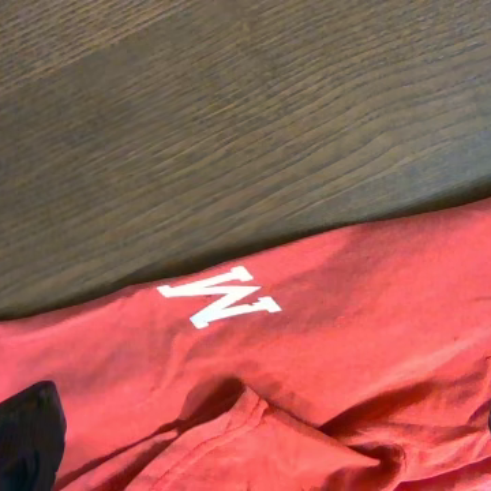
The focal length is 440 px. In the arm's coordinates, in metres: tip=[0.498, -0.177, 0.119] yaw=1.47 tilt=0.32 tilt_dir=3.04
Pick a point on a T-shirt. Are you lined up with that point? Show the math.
T-shirt: pixel (289, 370)
Where the gripper would land: (278, 286)
Offset right in the picture ≈ 0.006 m
Offset up in the picture ≈ -0.040 m
Picture right, in the arm's axes = (cos(yaw), sin(yaw)) = (cos(1.47), sin(1.47)) = (0.101, 0.995)
Picture up, in the arm's axes = (-sin(yaw), cos(yaw)) = (-0.995, 0.101)
Move = offset right · picture right + offset up · picture up = 0.006 · (0.101, 0.995) + (-0.040) · (-0.995, 0.101) = (0.040, 0.002) m
Target = tip + move = (0.498, -0.177) + (0.040, 0.002) = (0.538, -0.175) m
Distance to move = √(0.040² + 0.002²) = 0.040 m
Lined up (within 0.02 m)? 0.040 ≥ 0.02, so no
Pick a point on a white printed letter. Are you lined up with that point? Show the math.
White printed letter: pixel (220, 308)
Where the gripper would land: (278, 286)
Offset right in the picture ≈ -0.027 m
Offset up in the picture ≈ -0.011 m
Picture right, in the arm's axes = (cos(yaw), sin(yaw)) = (cos(1.47), sin(1.47)) = (0.101, 0.995)
Picture up, in the arm's axes = (-sin(yaw), cos(yaw)) = (-0.995, 0.101)
Move = offset right · picture right + offset up · picture up = -0.027 · (0.101, 0.995) + (-0.011) · (-0.995, 0.101) = (0.008, -0.028) m
Target = tip + move = (0.498, -0.177) + (0.008, -0.028) = (0.506, -0.205) m
Distance to move = √(0.008² + (-0.028)²) = 0.029 m
Lined up (within 0.02 m)? 0.029 ≥ 0.02, so no
